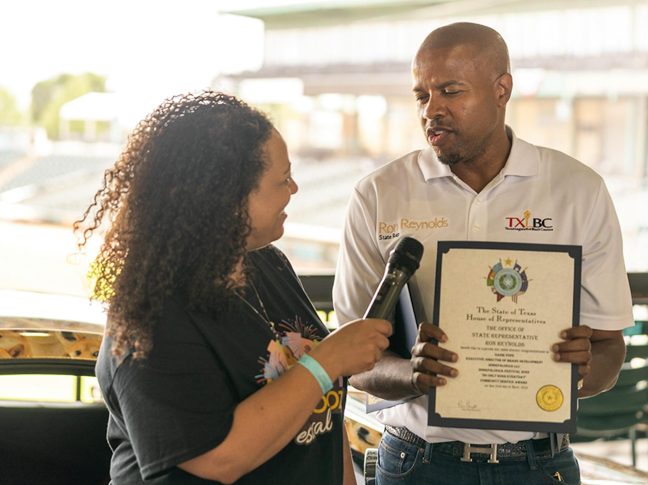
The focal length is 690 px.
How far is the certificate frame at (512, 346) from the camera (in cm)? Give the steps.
Opposite edges: (504, 242), (504, 430)
Physical span ≈ 35.6 cm
Span in pixels = 430 − 242 = 188 px
Depth = focal length × physical span / span in pixels = 690 × 35.6 / 188 = 130.7 cm
